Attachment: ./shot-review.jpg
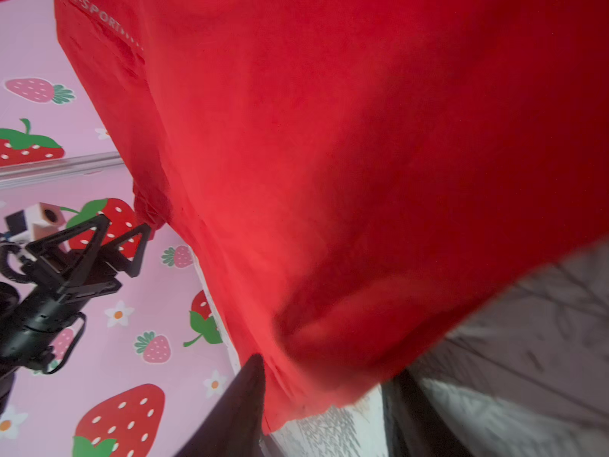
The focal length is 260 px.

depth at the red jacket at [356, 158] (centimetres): 6.5
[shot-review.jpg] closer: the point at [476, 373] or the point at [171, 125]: point at [476, 373]
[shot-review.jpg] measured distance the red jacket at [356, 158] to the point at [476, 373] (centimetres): 6.0
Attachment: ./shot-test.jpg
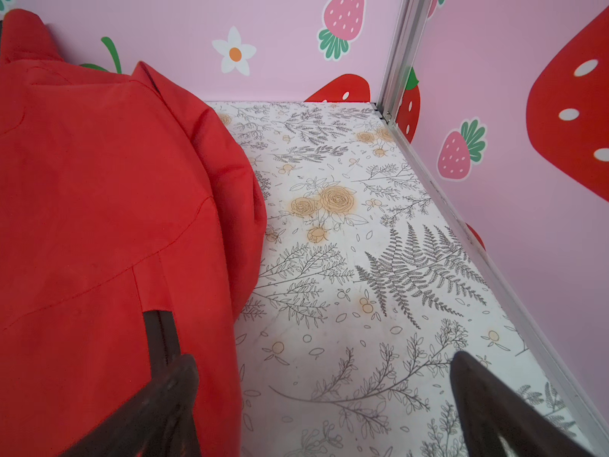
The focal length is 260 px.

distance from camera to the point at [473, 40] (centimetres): 31.1
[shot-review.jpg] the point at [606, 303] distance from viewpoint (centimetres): 3.9
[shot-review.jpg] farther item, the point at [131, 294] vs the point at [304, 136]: point at [131, 294]
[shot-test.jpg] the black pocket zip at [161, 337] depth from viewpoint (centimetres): 16.6
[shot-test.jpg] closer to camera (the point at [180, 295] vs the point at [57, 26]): point at [180, 295]
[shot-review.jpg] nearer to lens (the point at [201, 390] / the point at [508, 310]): point at [508, 310]
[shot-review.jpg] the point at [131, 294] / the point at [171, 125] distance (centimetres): 71.9
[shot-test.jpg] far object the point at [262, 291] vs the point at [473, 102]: point at [473, 102]
